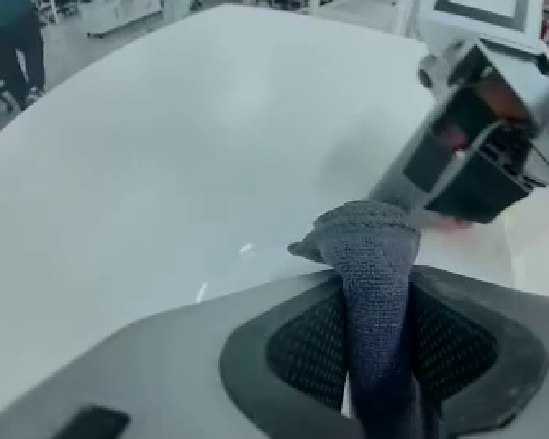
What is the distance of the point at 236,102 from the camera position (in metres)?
0.30

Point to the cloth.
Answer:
(369, 257)

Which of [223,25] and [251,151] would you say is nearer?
[251,151]

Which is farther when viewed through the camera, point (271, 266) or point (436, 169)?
point (271, 266)

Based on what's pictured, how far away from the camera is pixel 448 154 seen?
0.10 metres

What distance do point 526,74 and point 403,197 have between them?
0.10 meters

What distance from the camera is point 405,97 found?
11.46 inches

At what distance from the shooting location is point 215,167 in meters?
0.24

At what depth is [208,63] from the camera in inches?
14.09

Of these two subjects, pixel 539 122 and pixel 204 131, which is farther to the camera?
pixel 204 131

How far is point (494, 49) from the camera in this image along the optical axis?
67 millimetres

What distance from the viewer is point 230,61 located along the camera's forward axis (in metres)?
0.36

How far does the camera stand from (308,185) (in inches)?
8.95

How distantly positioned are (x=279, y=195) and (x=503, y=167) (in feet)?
0.60

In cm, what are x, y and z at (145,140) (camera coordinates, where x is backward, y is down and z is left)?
(-26.8, -7.7, 14.4)

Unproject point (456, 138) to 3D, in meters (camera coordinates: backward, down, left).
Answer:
(-0.101, -0.039, -0.094)

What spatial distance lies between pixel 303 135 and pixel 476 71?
0.19 m
